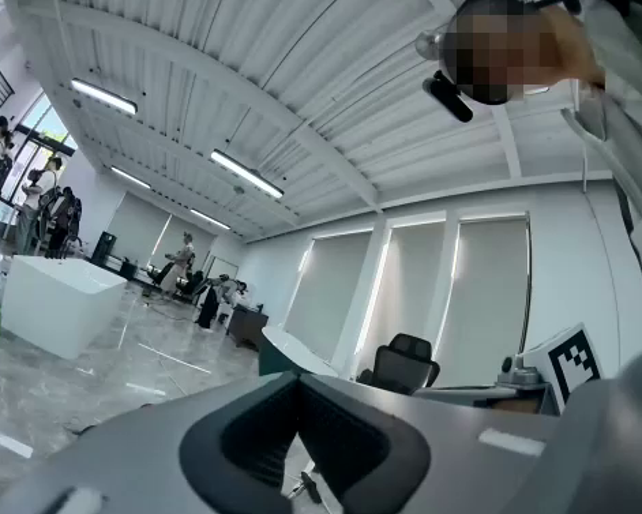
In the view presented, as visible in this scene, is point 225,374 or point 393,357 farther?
point 225,374

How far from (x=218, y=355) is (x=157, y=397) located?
161.4 cm

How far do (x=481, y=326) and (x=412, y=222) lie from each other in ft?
5.029

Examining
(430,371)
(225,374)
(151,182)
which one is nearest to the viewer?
(430,371)

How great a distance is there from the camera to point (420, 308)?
2.179 meters

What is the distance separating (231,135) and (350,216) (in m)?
2.274

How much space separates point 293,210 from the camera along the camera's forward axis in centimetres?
420.7

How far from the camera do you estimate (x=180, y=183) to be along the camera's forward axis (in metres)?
4.228

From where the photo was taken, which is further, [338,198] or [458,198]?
[338,198]

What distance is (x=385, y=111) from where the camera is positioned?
5.803 feet

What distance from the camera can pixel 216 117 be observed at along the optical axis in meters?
2.255

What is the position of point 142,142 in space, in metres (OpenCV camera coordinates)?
(-3.349, -2.345, 2.886)

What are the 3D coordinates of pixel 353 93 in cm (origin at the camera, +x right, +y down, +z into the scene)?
(33.9, -152.9, 168.7)

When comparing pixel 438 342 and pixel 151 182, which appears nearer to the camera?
pixel 438 342

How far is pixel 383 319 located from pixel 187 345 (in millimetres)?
2715

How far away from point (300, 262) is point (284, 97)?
2856 millimetres

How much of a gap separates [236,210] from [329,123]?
3653 mm

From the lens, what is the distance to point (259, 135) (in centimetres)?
245.4

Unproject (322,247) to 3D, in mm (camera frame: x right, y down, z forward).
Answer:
(28, -183, 3917)

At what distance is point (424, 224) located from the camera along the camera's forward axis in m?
2.567

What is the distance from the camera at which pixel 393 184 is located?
2.676 m

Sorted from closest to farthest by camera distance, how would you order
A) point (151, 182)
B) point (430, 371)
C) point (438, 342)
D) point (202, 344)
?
point (430, 371) → point (438, 342) → point (202, 344) → point (151, 182)

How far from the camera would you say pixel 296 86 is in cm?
171.7
